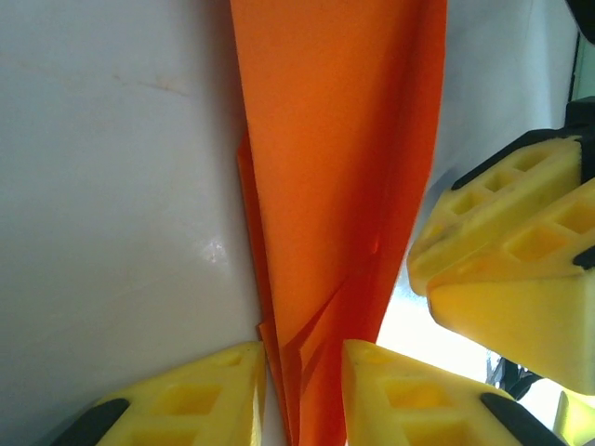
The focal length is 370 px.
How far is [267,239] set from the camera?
0.088 metres

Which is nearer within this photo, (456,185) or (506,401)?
(506,401)

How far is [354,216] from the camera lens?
0.112 m

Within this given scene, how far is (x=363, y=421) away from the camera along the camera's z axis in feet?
0.217

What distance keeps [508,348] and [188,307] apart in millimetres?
80

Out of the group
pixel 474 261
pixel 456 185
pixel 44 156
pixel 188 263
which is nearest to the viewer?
pixel 44 156

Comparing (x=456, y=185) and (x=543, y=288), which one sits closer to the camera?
(x=543, y=288)

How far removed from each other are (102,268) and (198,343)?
0.029 meters

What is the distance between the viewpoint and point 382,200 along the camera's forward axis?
0.401ft

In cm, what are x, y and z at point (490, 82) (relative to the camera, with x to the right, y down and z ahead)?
(9.4, -6.8, 17.6)

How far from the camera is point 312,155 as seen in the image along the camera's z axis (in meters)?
0.095

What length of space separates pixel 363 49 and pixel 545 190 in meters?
0.070

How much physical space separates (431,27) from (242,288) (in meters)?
0.104

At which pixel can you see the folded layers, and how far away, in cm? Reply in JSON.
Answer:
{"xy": [335, 186], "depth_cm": 10.3}

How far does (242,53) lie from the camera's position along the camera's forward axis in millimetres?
76

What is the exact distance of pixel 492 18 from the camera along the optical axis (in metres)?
0.165

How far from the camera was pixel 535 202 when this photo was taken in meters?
0.113

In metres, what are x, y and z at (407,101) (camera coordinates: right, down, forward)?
(0.037, -0.041, 0.123)
